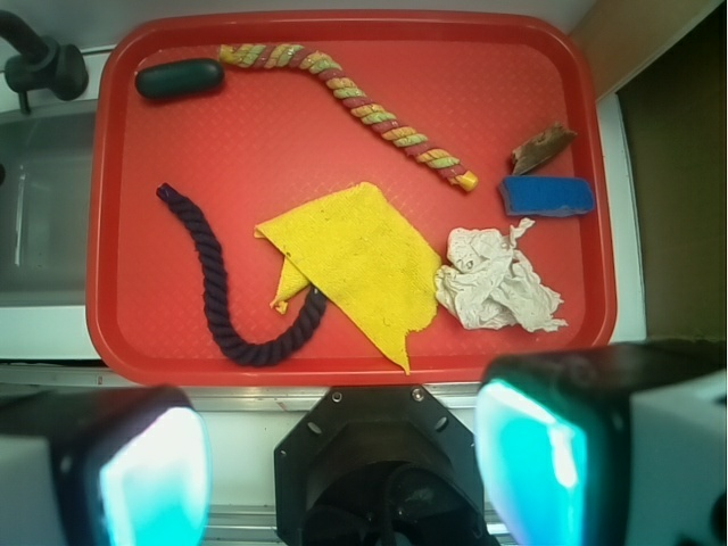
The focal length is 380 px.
**Give a pixel on a dark green capsule, and its distance along the optical axis in inches. Answer null if you can't see it.**
(179,79), 11.2 inches

**Point to a red tray, then give the depth in inches. Answer null if you can't see it.**
(342,371), 11.0 inches

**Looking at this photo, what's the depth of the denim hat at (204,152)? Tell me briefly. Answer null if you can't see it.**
null

**From where this photo was taken, how far away is the point at (366,75)? Tell me briefly.**
I'd estimate 11.9 inches.

**Find the depth of the point at (523,183). Tell me briefly.**
It's about 11.3 inches away.

**Is a blue sponge in the frame? True or false?**
true

**Less than 5 inches between the lens and the brown scrap? True or false? Answer null if you can't see it.**
false

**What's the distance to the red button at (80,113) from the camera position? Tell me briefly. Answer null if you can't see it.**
null

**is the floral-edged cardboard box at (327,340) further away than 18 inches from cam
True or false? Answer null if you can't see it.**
null

